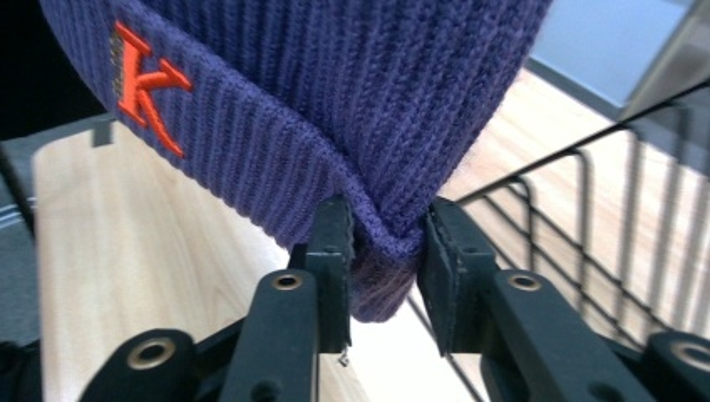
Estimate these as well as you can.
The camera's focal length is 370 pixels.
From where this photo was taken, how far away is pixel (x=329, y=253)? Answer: Approx. 7.1 cm.
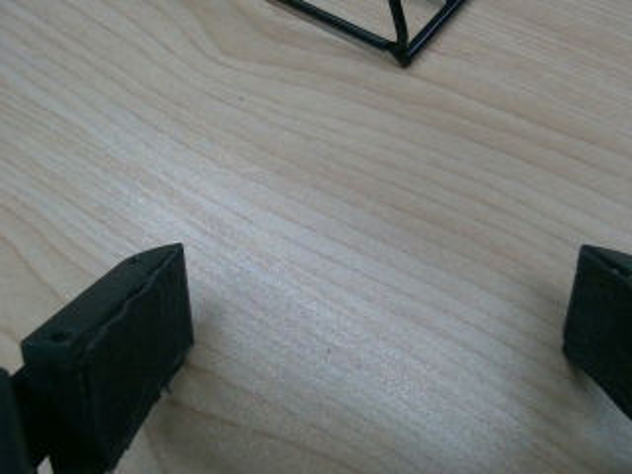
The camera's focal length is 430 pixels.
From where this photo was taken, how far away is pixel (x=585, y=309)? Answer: Approx. 7.7 cm.
